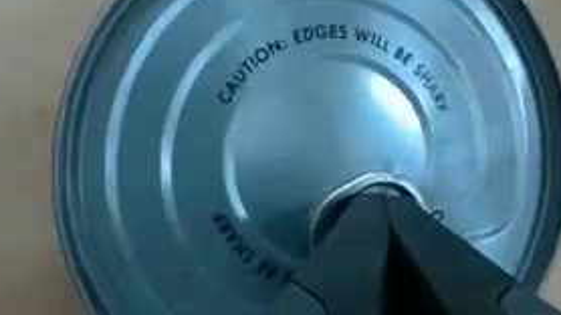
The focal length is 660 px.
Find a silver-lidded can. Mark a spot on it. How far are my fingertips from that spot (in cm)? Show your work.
Where the fingertips would meet: at (387, 233), depth ≈ 11.0 cm
Silver-lidded can: at (315, 63), depth ≈ 11.4 cm
Ahead = object depth - fingertip depth = 11.4 - 11.0 = 0.4 cm
Right of the fingertips ≈ -1.2 cm
Down from the fingertips ≈ -2.9 cm
Distance = √(ahead² + right² + down²) = √(0.4² + (-1.2)² + (-2.9)²) = 3.2 cm
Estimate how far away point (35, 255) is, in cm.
10.9
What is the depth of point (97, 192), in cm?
10.8
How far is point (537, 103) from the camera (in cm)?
12.4
